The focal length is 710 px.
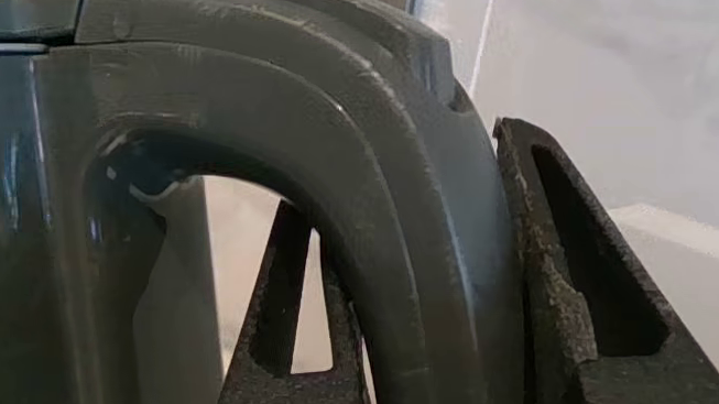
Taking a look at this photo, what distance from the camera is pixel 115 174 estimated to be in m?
0.104

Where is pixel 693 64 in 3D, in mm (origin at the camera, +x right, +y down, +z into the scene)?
(143, -59, 295)

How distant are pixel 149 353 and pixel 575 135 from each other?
0.850ft

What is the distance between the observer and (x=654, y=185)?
320 millimetres

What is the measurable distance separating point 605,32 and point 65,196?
0.877 feet

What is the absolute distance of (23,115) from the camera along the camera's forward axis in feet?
0.328

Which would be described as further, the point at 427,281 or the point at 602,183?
the point at 602,183

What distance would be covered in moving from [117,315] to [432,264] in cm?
5.2

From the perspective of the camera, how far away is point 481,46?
34.1 centimetres

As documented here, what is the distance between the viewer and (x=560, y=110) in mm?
331

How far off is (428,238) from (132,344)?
0.179ft

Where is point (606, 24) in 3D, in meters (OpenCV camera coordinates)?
(0.110, -0.079, 0.308)

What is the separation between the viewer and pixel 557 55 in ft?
1.061

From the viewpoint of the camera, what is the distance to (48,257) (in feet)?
0.342

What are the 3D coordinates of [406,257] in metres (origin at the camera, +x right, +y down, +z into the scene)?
(0.006, 0.007, 0.090)

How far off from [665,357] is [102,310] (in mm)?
79

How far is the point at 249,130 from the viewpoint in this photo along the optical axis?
98mm

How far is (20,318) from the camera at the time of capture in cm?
10.5

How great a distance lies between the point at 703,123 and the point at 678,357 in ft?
0.836
